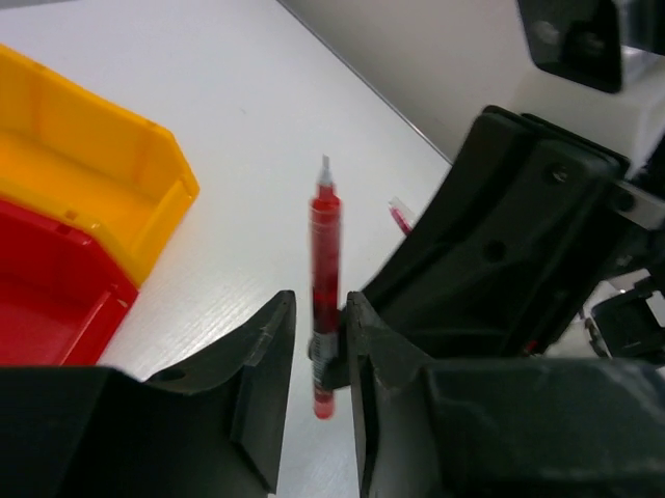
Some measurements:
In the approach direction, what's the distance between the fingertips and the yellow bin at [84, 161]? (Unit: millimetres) about 215 mm
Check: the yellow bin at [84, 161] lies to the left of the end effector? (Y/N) Y
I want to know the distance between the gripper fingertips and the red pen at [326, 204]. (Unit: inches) about 1.8 in
